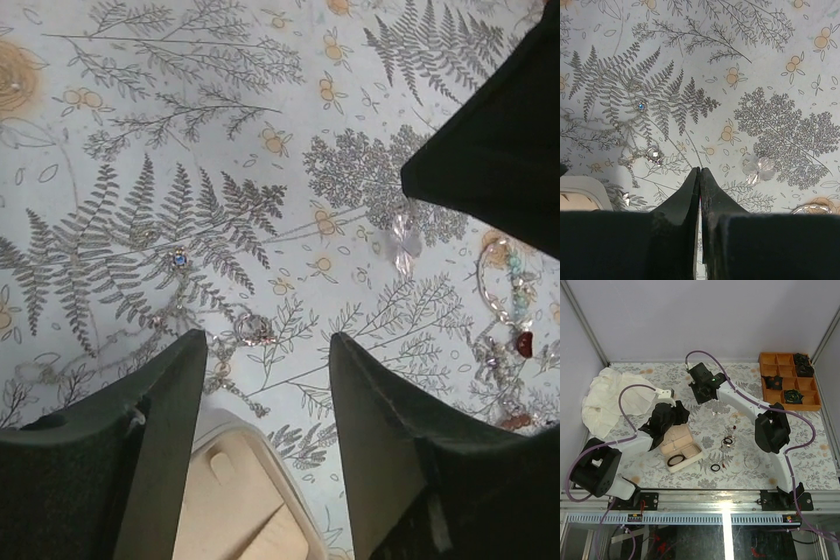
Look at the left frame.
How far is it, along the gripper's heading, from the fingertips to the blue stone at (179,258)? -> 8 centimetres
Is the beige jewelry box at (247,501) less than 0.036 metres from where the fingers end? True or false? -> False
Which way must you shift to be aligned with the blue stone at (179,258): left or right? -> Left
